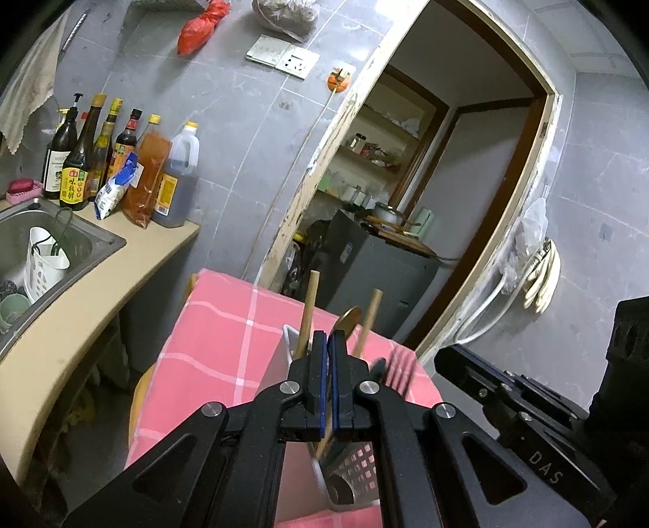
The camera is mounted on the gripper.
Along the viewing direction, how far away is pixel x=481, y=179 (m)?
approximately 1.120 m
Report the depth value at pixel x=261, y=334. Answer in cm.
approximately 34.4 cm
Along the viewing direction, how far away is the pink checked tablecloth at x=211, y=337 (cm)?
approximately 28.9 cm
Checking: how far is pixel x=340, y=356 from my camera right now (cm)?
approximately 10.0 cm
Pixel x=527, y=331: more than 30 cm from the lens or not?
yes
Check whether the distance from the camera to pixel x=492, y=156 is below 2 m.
yes
